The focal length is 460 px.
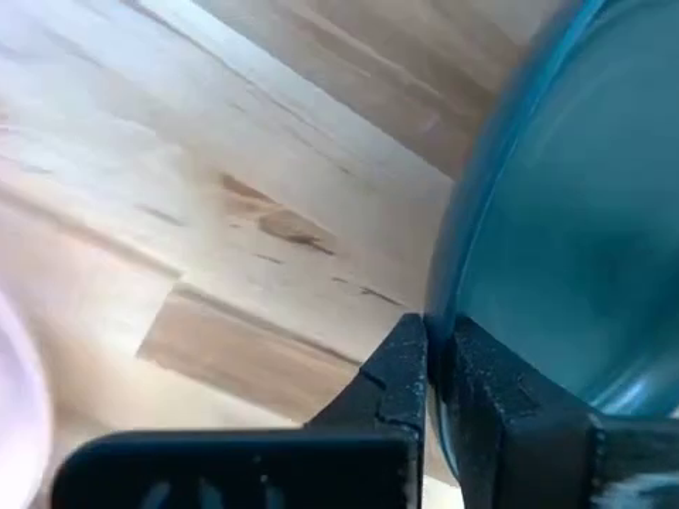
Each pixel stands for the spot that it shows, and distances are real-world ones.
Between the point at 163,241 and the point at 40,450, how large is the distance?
11.6 cm

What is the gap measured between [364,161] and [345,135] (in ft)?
0.040

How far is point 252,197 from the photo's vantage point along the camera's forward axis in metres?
0.179

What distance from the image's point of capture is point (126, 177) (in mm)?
175

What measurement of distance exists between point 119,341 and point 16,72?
0.340 ft

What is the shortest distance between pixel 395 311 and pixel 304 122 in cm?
8.8

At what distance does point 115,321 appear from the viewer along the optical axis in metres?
0.196

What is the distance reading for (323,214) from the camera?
183 millimetres

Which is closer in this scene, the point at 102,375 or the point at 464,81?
the point at 464,81

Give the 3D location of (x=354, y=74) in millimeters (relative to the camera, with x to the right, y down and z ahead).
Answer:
(6, -64, 164)

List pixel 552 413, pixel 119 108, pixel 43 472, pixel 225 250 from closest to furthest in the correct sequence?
pixel 552 413 → pixel 119 108 → pixel 225 250 → pixel 43 472

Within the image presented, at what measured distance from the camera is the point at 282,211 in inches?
7.16

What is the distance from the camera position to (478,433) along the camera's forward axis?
7.1 centimetres

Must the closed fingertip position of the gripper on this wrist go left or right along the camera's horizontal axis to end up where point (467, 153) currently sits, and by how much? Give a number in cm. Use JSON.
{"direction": "right", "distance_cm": 2.8}

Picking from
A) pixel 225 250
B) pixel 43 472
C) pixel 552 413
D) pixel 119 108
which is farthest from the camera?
pixel 43 472

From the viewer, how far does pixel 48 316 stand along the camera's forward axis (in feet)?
0.635

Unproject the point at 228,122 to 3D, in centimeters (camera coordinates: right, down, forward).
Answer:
(-3.9, -4.7, 16.9)

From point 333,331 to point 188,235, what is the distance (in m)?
0.071

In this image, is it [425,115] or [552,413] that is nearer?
[552,413]

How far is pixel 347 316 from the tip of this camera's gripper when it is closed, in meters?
0.096

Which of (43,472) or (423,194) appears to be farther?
(43,472)

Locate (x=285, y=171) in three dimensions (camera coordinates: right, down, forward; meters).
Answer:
(-0.020, -0.031, 0.176)

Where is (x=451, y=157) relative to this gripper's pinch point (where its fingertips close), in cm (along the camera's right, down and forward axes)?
(2.2, -5.7, 7.0)

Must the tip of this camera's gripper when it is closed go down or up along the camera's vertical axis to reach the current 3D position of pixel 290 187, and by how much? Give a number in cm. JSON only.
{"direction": "up", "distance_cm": 4.4}

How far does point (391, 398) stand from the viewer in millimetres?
65

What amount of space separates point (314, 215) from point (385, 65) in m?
0.062

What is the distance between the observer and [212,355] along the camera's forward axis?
0.671ft
